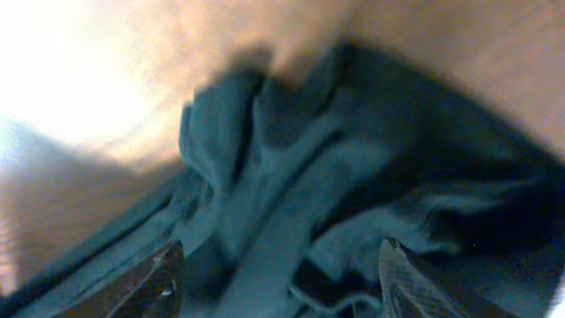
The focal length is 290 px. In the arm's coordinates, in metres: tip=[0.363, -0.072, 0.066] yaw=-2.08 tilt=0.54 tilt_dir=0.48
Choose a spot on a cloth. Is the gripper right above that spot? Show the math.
Cloth: at (356, 160)
Going straight down, the gripper lands at: (342, 200)
Offset right in the image ≈ 0.007 m
Offset up in the image ≈ 0.024 m
Image right, in the arm's axes = (cos(yaw), sin(yaw)) = (cos(-2.08), sin(-2.08)) = (-0.487, -0.873)
Image up, in the arm's axes = (-sin(yaw), cos(yaw)) = (0.873, -0.487)
Move = offset right · image right + offset up · image up = 0.007 · (-0.487, -0.873) + 0.024 · (0.873, -0.487) = (0.018, -0.018) m
New position = tip + move = (0.363, -0.072) + (0.018, -0.018) = (0.381, -0.090) m
Length of the move = √(0.018² + (-0.018)²) = 0.025 m
Lined up (within 0.02 m)? 0.025 ≥ 0.02, so no
